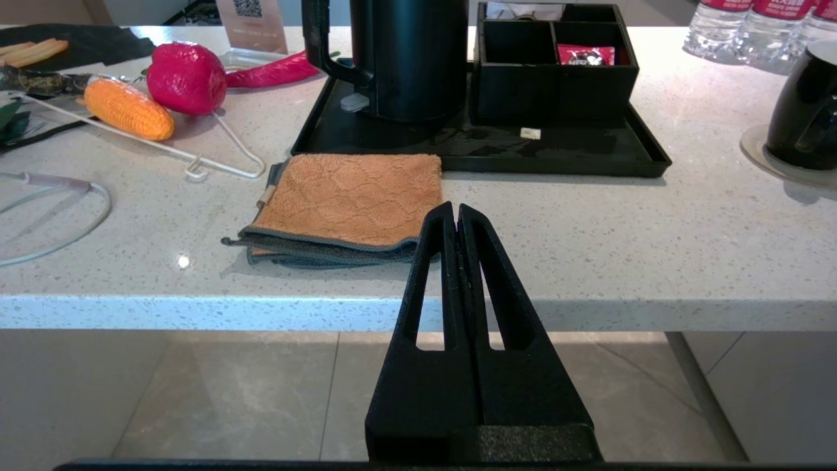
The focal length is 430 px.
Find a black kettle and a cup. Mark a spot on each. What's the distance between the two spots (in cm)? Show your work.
Black kettle: at (408, 70), depth ≈ 43.5 cm
Cup: at (803, 123), depth ≈ 39.3 cm
Difference in the image plane ≈ 37.1 cm
Depth difference = 43.5 - 39.3 = 4.2 cm
Total distance = √(difference in the image plane² + depth difference²) = √(37.1² + 4.2²) = 37.3 cm
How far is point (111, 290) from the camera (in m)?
0.30
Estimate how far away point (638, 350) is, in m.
1.28
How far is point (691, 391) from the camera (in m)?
1.18
